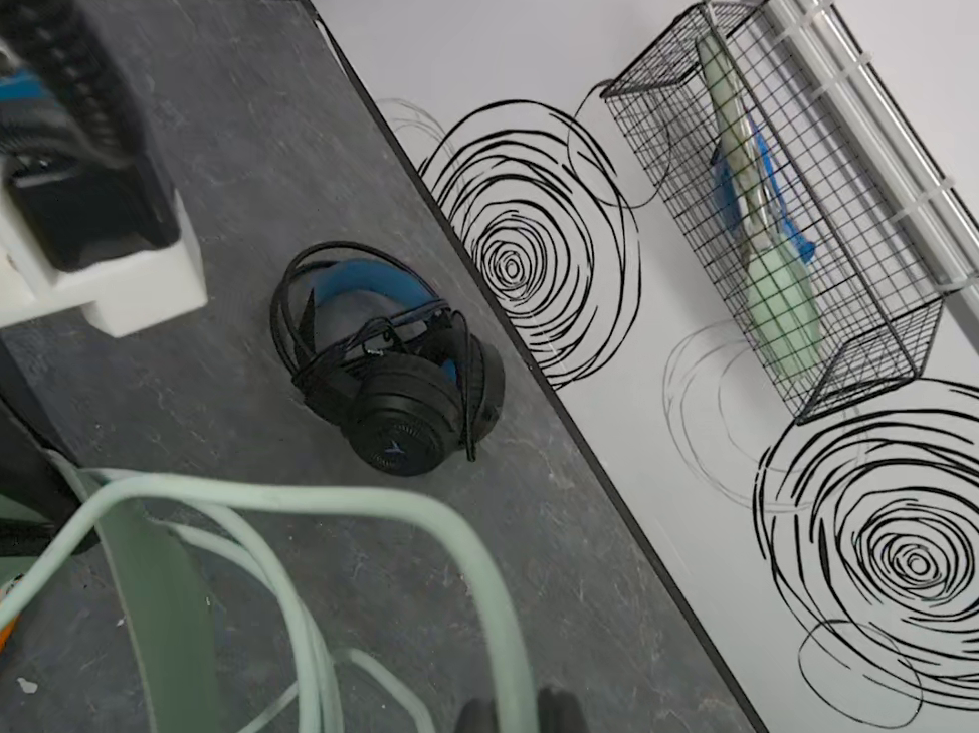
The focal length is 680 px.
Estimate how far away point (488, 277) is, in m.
0.828
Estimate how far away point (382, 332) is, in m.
0.571
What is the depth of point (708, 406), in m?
0.723
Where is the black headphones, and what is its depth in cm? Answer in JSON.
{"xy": [412, 392], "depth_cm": 53.2}
